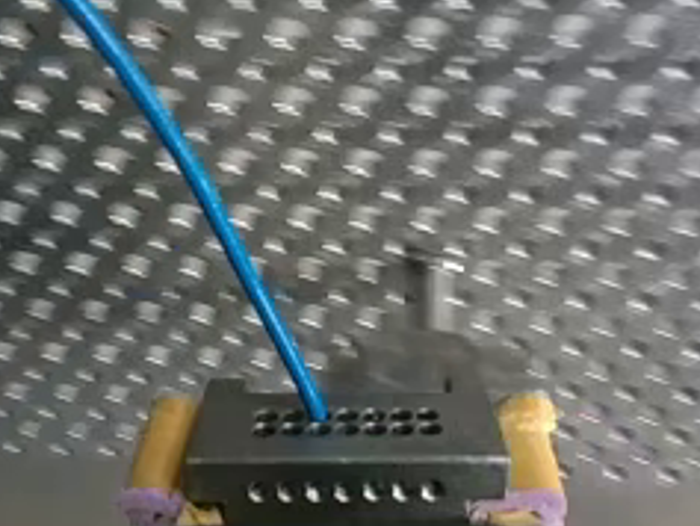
Would the surface at (556,373) be farther from the viewpoint than the surface at (376,28)? Answer: yep
the depth at the surface at (544,7)? [mm] Answer: approx. 246 millimetres
how far away is the surface at (299,13) from the camera in this shot
[mm] Answer: approx. 251 millimetres
Work out how far the surface at (556,205) is from the camera's viewpoint. [mm] Answer: approx. 278 millimetres
I need the actual distance from the surface at (341,231) to the surface at (544,7), not the on-screen one. [mm] Answer: approx. 92 millimetres
Where along the depth axis is the surface at (341,231), counting from the camera? [mm] Answer: approx. 289 millimetres
Depth reading at the surface at (243,341)? [mm] Answer: approx. 318 millimetres
